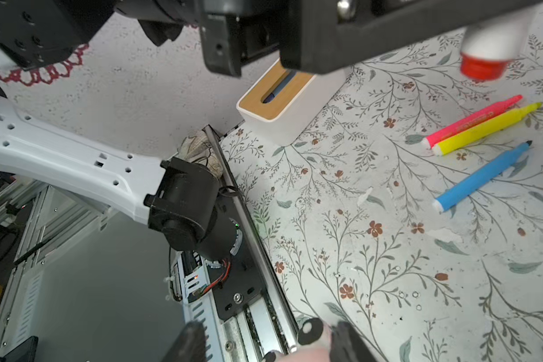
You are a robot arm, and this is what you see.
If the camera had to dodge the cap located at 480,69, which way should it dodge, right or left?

Left

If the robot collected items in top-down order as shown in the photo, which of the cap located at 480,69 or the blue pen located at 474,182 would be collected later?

The blue pen

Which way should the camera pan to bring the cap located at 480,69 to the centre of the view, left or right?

Right

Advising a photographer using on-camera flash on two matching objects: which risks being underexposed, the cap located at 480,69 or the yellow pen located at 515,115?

The yellow pen

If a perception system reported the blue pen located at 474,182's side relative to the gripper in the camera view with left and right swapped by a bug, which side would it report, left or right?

Left

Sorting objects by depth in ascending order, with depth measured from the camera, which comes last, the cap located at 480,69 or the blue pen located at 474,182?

The blue pen

